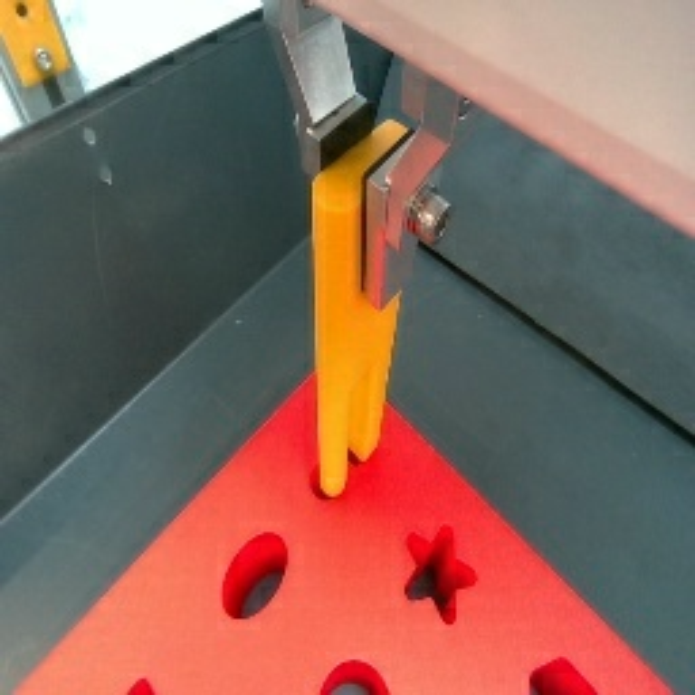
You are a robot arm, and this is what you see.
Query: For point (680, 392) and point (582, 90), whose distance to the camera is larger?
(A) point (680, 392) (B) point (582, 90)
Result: A
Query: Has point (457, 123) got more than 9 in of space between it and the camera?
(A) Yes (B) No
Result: B
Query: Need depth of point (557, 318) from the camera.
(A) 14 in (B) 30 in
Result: A
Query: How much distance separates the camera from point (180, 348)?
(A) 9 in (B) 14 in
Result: B
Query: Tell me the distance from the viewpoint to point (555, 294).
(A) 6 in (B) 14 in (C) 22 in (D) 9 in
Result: B
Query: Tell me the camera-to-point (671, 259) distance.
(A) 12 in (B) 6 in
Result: A
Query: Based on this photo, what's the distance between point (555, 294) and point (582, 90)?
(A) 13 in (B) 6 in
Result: A
